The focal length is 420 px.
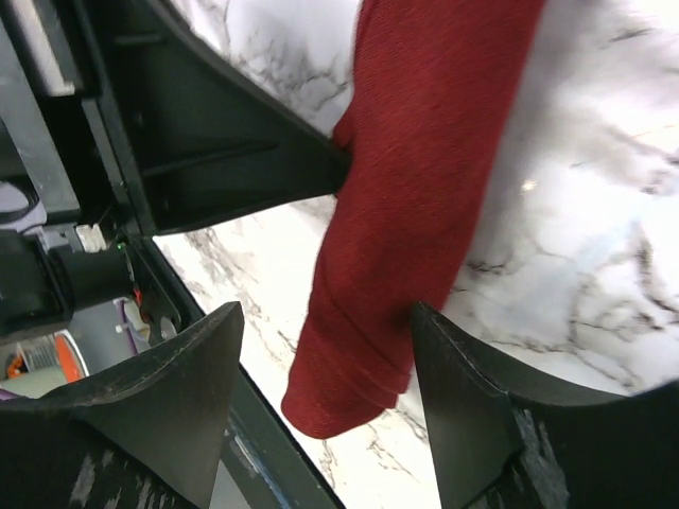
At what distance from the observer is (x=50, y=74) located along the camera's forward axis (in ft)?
0.36

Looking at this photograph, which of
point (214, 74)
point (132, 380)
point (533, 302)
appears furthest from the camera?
point (533, 302)

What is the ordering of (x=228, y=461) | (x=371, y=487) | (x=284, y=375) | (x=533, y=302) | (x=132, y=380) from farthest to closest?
(x=228, y=461)
(x=284, y=375)
(x=371, y=487)
(x=533, y=302)
(x=132, y=380)

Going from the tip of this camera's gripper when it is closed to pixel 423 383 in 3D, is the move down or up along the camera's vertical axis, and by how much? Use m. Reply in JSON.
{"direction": "down", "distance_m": 0.020}

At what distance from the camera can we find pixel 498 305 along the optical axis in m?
0.16

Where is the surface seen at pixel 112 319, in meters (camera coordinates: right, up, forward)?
(-0.277, -0.076, 0.498)

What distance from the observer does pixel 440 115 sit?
124 millimetres

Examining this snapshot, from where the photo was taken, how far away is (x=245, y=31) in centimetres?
21.8

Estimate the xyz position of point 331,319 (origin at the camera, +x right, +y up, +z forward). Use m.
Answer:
(-0.004, -0.023, 0.156)

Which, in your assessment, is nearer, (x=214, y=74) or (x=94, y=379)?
(x=94, y=379)

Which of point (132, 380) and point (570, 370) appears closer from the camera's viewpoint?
point (132, 380)

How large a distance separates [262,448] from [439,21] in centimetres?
32.3

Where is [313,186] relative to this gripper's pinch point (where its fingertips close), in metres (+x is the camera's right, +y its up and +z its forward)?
(-0.005, 0.048, 0.016)

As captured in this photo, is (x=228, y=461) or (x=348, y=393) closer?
(x=348, y=393)

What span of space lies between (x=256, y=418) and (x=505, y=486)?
292 mm

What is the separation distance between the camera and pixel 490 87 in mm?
123

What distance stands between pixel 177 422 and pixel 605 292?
0.13 metres

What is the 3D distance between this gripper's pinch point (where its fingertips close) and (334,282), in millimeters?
11

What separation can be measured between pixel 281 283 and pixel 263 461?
0.585ft

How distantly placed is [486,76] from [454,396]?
0.09 meters

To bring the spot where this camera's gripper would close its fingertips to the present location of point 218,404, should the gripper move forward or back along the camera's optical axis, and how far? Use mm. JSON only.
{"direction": "back", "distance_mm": 30}

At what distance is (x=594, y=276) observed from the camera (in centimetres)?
13.6

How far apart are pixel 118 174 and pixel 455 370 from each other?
0.12m

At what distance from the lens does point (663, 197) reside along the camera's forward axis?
11.9 centimetres

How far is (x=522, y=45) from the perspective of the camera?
4.59 inches

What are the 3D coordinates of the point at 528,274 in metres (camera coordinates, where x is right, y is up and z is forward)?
(0.068, -0.006, 0.151)

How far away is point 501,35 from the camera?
0.12 meters
